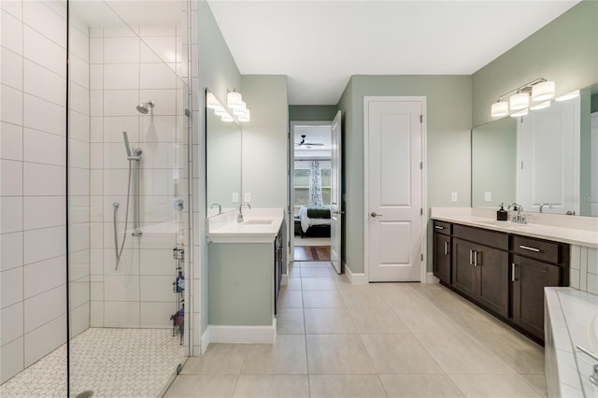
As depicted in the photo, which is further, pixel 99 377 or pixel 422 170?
pixel 422 170

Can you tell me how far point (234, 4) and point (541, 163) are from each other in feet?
10.3

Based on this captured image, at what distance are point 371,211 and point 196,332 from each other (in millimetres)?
2375

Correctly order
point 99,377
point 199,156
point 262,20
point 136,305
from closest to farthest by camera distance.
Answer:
point 99,377 → point 136,305 → point 199,156 → point 262,20

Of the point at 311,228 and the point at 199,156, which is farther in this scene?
the point at 311,228

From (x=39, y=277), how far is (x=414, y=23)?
3570 millimetres

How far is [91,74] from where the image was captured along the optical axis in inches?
50.4

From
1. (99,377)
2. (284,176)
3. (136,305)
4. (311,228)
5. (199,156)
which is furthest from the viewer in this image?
(311,228)

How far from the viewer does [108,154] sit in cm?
133

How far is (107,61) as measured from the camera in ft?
4.72

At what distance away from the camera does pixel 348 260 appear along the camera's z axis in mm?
3561

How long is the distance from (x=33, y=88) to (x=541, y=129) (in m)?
4.13

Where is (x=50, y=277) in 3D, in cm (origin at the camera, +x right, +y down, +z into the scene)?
(-171, 54, 177)

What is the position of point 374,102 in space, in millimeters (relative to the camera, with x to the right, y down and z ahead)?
(976, -1255, 3336)

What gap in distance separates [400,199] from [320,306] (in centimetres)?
170

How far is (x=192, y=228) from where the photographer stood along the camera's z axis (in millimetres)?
1854

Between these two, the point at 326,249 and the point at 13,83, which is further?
the point at 326,249

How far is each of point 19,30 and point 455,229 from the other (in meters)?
3.99

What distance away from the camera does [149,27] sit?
212 centimetres

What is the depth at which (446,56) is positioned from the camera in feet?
9.64

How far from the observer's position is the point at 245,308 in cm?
201

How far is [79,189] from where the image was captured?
115 centimetres

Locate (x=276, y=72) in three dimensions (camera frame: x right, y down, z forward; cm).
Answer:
(-29, -159, 323)
